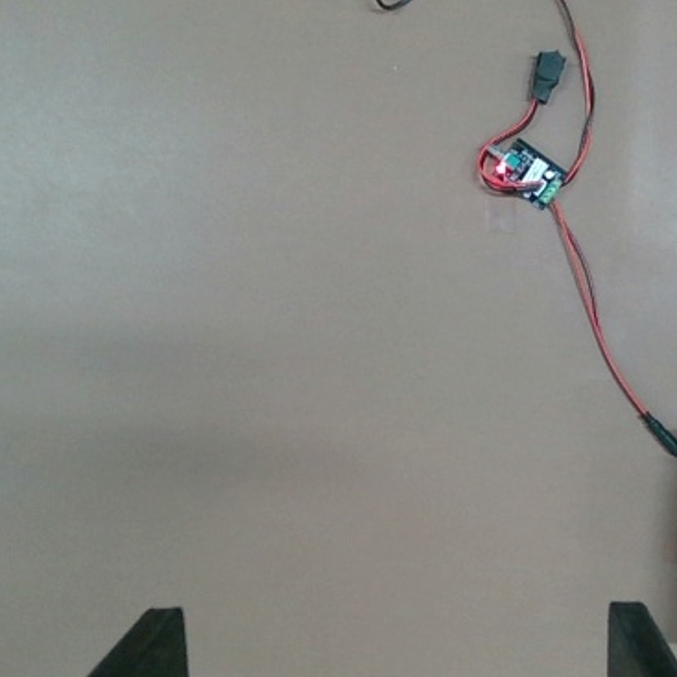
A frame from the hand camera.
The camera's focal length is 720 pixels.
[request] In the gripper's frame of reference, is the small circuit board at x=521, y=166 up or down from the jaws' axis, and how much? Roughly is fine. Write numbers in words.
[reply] Up seventeen centimetres
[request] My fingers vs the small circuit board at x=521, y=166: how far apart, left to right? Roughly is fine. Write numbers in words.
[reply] Right seven centimetres
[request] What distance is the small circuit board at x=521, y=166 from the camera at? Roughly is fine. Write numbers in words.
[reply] Fifty-five centimetres
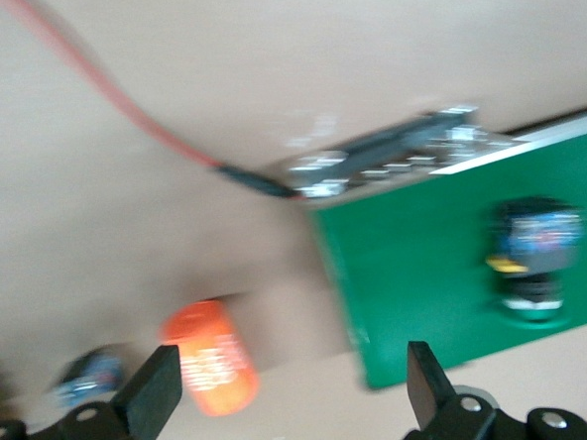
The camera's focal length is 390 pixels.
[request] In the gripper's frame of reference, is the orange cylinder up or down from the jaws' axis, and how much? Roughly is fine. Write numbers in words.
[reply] Down eight centimetres
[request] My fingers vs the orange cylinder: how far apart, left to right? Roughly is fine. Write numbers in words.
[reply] Left seven centimetres
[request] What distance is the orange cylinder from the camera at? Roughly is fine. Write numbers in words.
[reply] Twenty-nine centimetres
